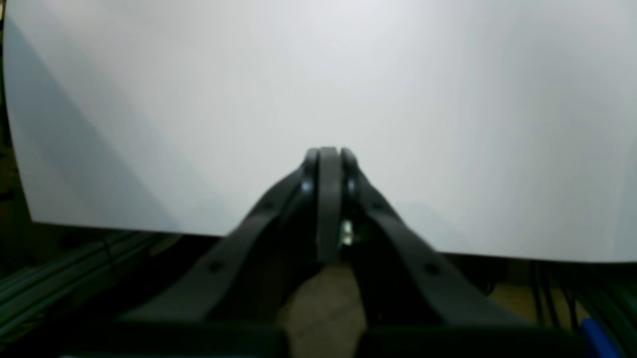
Operator: Which sits closer to the camera, the surface at (576, 105) or the surface at (527, 233), in this frame?
Robot: the surface at (576, 105)
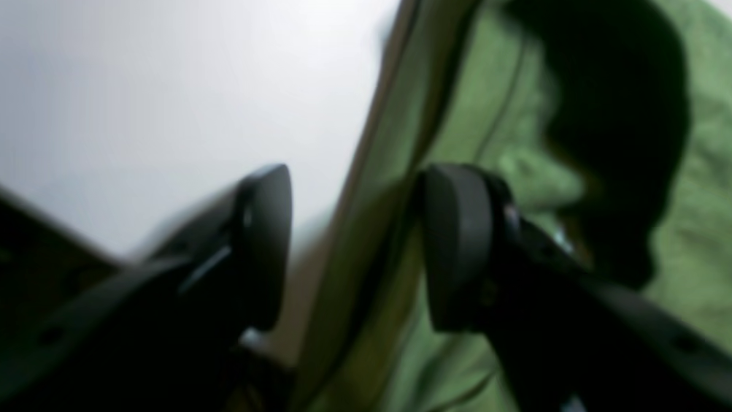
Operator: Which sits closer to the camera, the surface at (314, 2) or the surface at (14, 166), in this frame?
Robot: the surface at (14, 166)
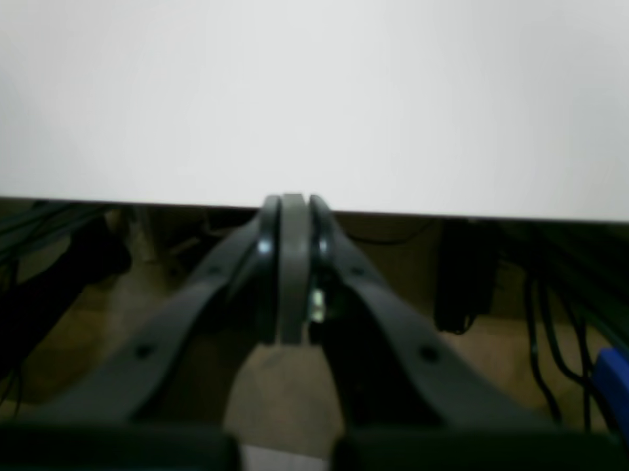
Operator: Which sits closer to the camera, the surface at (65, 341) or the surface at (134, 125), in this frame?
Robot: the surface at (134, 125)
